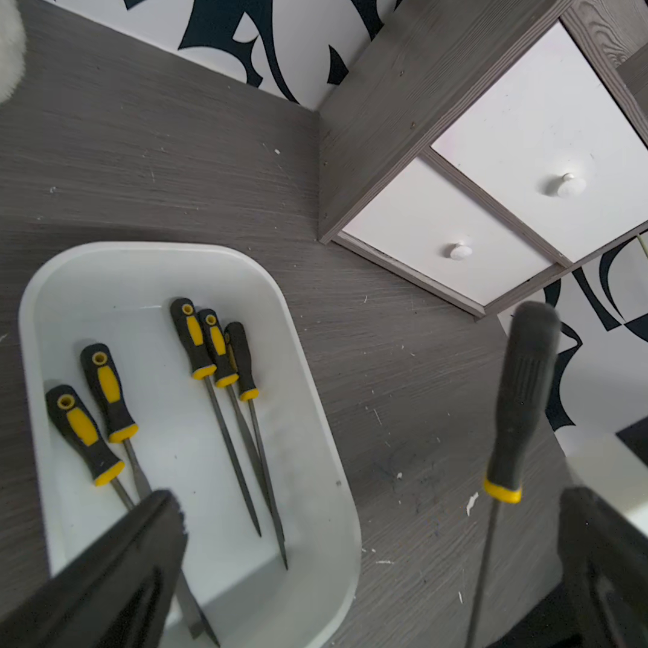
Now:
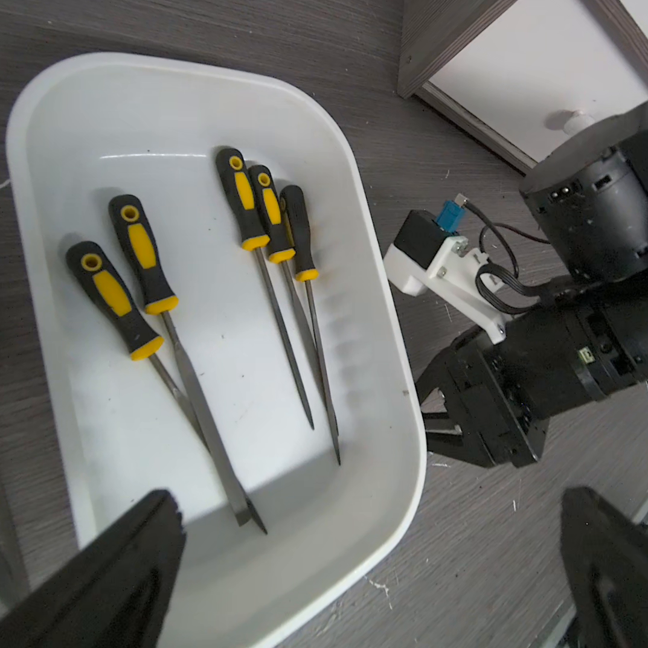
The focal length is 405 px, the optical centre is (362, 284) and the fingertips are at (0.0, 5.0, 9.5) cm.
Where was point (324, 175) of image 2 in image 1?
[260, 312]
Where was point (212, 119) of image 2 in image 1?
[168, 278]
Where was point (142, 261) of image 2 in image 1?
[108, 397]
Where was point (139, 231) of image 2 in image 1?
[107, 372]
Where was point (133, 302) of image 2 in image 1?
[99, 433]
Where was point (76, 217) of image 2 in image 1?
[55, 366]
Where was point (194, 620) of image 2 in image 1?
out of view
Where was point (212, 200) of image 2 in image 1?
[167, 340]
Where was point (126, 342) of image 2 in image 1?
[91, 470]
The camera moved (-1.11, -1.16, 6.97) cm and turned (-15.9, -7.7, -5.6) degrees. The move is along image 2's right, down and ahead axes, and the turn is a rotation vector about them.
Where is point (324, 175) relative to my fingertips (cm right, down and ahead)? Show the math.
In image 1: (260, 312)
Lens distortion: small, but non-square pixels can throw off triangulation
Depth: about 25.9 cm
Right of the camera: about -2.4 cm
Down from the camera: about -6.5 cm
Offset = (right, down, depth) - fingertips = (-2.4, -6.5, 25.9) - (0.0, 5.0, 9.5) = (-2.4, -11.5, 16.4) cm
Between the fingers? no
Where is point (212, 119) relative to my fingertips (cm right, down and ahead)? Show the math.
In image 1: (168, 278)
Lens distortion: small, but non-square pixels can throw off triangulation
Depth: about 23.3 cm
Right of the camera: about -8.7 cm
Down from the camera: about -8.9 cm
Offset = (right, down, depth) - fingertips = (-8.7, -8.9, 23.3) - (0.0, 5.0, 9.5) = (-8.7, -13.9, 13.8) cm
Between the fingers? no
